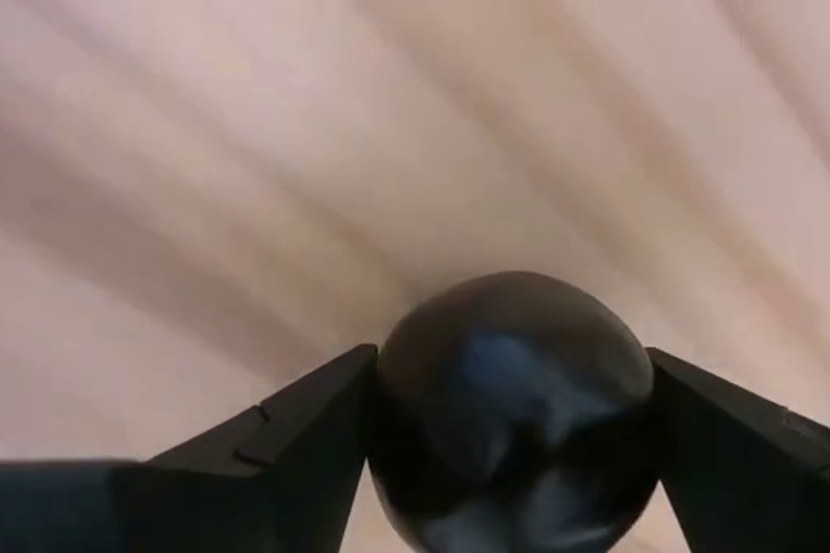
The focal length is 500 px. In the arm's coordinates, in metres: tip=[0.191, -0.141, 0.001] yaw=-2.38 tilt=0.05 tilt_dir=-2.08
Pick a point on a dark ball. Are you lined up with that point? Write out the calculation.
Dark ball: at (509, 407)
Where the gripper would land: (516, 365)
Error right in the picture: about -0.005 m
Error up in the picture: about 0.008 m, ignoring height (the point only appears below the landing spot because of the viewpoint)
Picture right, in the arm's axes = (cos(yaw), sin(yaw)) = (cos(-2.38), sin(-2.38)) = (-0.724, -0.690)
Picture up, in the arm's axes = (-sin(yaw), cos(yaw)) = (0.690, -0.724)
Move = error right * picture right + error up * picture up = -0.005 * (-0.724, -0.690) + 0.008 * (0.690, -0.724) = (0.009, -0.002) m
Goal = tip + move = (0.191, -0.141) + (0.009, -0.002) = (0.200, -0.143) m
Distance to move = sqrt(0.009^2 + (-0.002)^2) = 0.009 m
Lined up (within 0.02 m)? 0.009 < 0.02, so yes
